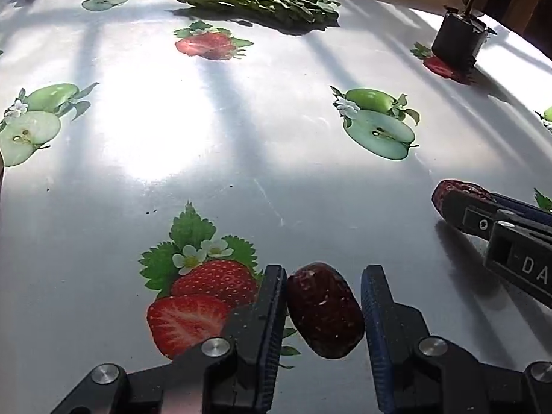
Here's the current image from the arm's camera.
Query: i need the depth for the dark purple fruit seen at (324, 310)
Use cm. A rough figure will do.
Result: 11
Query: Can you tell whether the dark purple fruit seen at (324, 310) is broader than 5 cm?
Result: No
